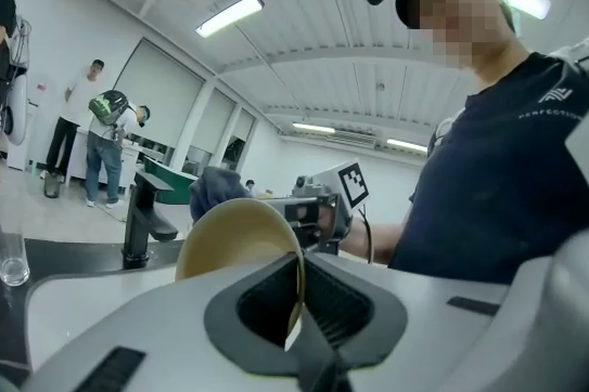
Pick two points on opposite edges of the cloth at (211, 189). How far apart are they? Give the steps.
Physical size ≈ 6.0 cm
Opposite edges: (190, 200), (240, 175)
Apparent size = √((240 - 190)² + (200 - 175)²) = 56 px
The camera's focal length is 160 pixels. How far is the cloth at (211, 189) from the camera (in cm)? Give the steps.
Distance = focal length · physical size / apparent size = 160 · 6.0 / 56 = 17.1 cm
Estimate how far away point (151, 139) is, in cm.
252.7
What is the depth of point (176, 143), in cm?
298.0
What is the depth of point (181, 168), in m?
3.093
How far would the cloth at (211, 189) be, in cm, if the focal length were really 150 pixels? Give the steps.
Distance = focal length · physical size / apparent size = 150 · 6.0 / 56 = 16.1 cm
